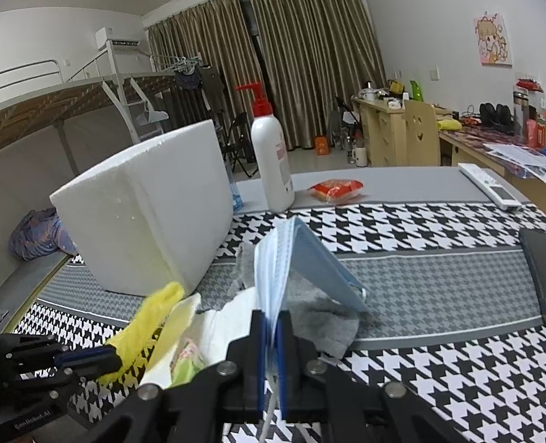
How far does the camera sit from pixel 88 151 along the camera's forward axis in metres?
2.281

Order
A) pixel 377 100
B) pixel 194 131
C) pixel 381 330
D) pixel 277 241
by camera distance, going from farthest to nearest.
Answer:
1. pixel 377 100
2. pixel 194 131
3. pixel 381 330
4. pixel 277 241

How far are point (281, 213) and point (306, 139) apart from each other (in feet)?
11.506

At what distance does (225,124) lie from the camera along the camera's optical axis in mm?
3760

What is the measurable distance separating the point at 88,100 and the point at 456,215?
2.756 m

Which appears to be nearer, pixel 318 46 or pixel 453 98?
pixel 453 98

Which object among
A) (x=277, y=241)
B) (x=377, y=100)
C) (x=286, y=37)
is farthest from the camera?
(x=286, y=37)

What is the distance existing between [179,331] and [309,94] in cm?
378.9

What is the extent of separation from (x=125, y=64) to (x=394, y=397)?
4202mm

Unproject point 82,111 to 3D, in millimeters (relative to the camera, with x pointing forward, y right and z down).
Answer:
(2014, -2036, -1279)

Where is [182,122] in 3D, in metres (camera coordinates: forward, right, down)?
(3.829, -1.473, -1.678)

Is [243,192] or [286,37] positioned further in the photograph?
[286,37]

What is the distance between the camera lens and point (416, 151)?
106.7 cm

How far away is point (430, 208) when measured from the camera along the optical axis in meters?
0.326

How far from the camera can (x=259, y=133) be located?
1.118 ft

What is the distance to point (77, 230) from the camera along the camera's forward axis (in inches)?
9.66

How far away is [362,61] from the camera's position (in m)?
2.964

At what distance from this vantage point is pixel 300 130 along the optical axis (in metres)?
3.635

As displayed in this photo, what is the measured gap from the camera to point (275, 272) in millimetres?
129

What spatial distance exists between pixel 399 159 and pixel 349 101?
216.8 cm

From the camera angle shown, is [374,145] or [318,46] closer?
[374,145]

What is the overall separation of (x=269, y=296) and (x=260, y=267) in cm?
2.0

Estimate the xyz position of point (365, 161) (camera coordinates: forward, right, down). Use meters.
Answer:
(2.660, 1.013, -0.686)
